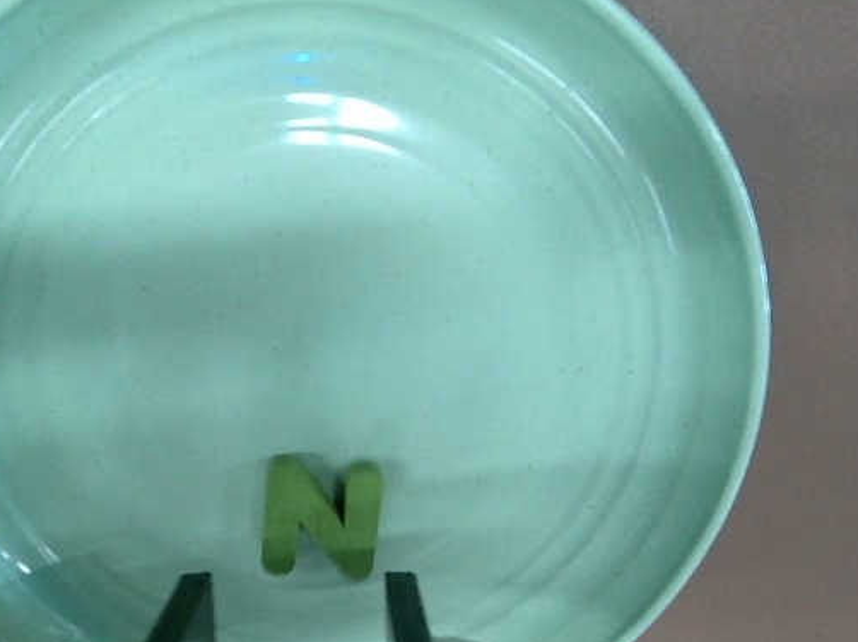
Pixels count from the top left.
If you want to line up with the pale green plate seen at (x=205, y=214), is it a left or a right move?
Left

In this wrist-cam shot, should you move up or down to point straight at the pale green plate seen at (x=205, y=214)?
Up

